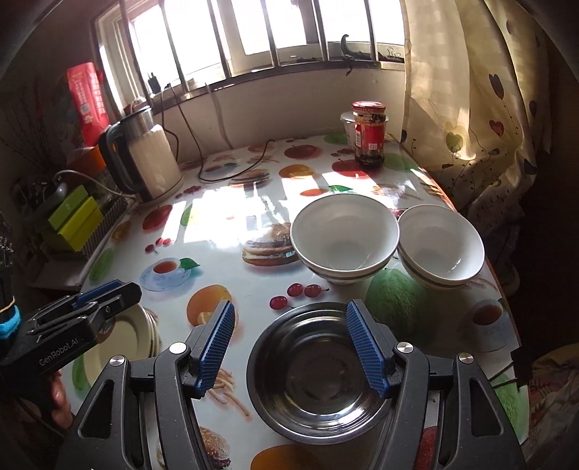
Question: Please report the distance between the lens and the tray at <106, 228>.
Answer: 18.0 in.

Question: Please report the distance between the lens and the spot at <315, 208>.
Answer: 9.8 in.

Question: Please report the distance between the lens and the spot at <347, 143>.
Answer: 19.7 in.

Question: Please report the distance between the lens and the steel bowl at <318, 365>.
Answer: 7.5 in.

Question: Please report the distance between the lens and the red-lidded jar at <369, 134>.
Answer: 14.4 in.

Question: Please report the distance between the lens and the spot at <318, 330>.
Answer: 7.9 in.

